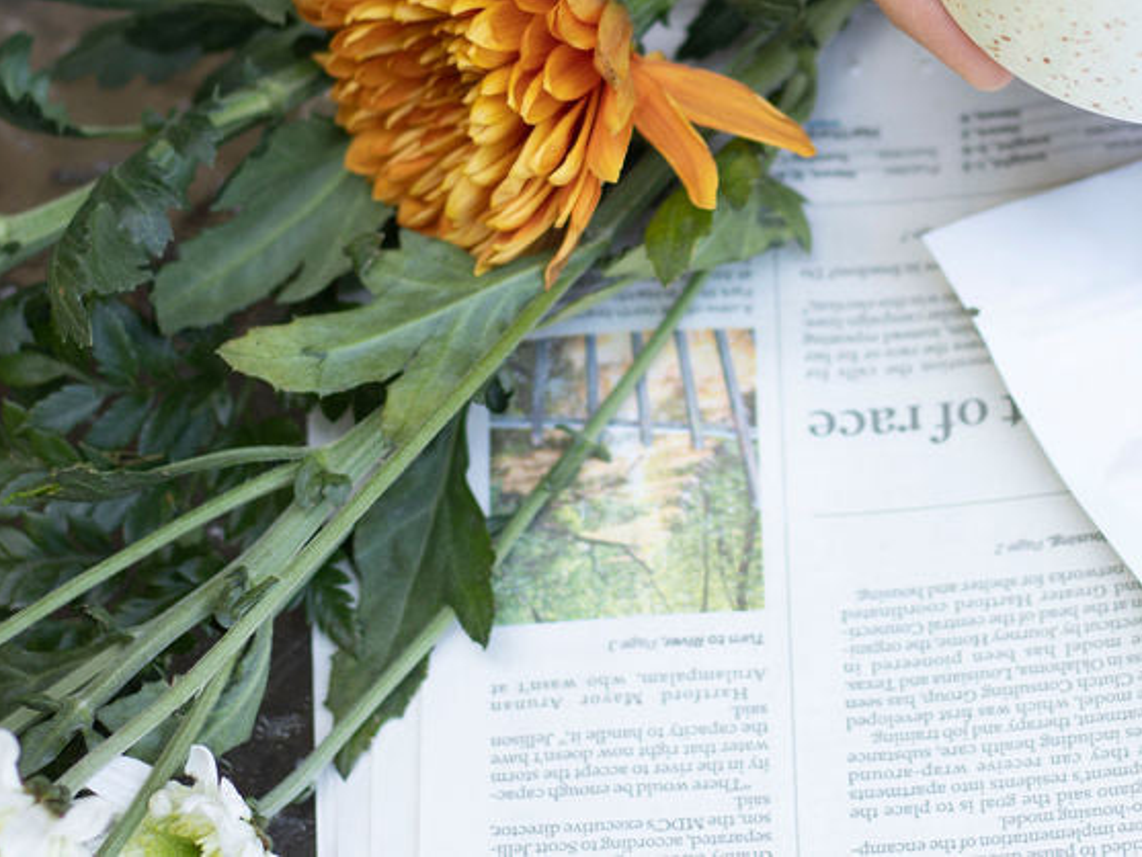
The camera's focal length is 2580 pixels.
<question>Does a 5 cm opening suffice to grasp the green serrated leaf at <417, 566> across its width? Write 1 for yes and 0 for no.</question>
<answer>1</answer>
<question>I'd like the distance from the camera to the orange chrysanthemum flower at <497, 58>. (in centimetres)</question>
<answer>Maybe 51.1 cm.</answer>
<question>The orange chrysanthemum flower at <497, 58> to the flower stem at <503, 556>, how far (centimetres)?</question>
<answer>Somewhere around 11.8 cm.</answer>
